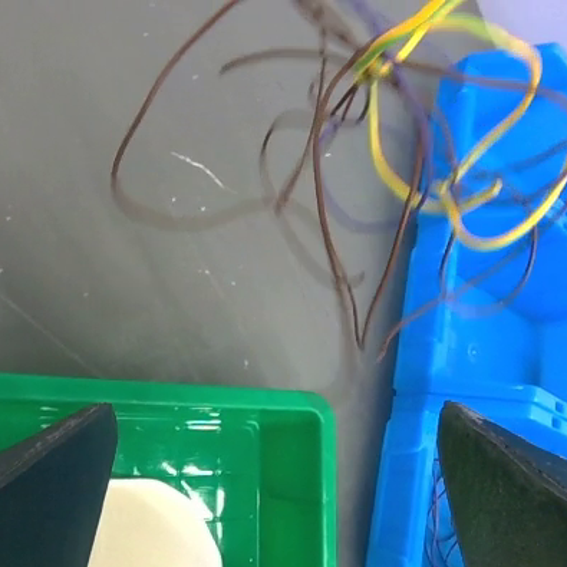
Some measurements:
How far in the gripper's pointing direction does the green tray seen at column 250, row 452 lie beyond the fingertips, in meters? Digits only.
0.100

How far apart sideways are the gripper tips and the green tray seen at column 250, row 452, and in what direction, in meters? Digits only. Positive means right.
-0.014

